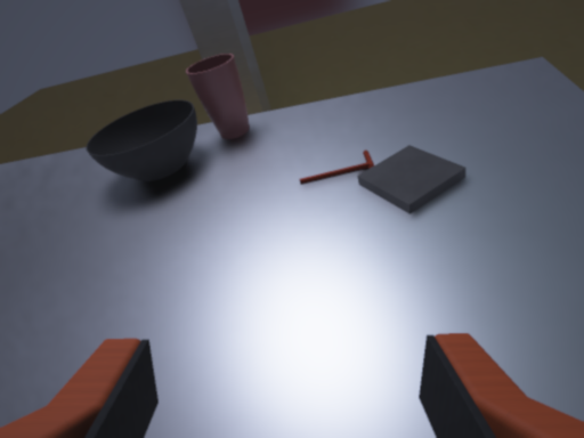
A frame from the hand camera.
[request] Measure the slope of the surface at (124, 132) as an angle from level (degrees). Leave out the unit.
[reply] 69
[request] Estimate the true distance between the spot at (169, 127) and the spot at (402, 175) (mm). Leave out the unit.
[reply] 318
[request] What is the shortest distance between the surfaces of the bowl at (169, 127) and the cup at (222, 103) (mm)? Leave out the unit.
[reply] 10
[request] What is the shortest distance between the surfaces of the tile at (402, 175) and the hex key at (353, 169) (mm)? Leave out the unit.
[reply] 9
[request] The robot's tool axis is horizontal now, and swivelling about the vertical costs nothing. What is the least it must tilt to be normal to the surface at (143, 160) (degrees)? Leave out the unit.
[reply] 19
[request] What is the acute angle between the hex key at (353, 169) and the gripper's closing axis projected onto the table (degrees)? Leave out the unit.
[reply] 2
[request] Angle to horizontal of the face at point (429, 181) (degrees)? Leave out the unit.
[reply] 1
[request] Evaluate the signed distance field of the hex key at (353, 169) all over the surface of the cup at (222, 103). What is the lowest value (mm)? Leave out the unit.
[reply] 151
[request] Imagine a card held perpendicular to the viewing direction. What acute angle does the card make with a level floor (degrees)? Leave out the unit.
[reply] 52
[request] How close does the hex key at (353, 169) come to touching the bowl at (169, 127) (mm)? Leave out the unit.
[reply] 144
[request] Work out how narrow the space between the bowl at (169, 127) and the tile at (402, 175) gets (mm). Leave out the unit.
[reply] 198
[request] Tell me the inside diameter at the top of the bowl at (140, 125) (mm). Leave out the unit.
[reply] 125
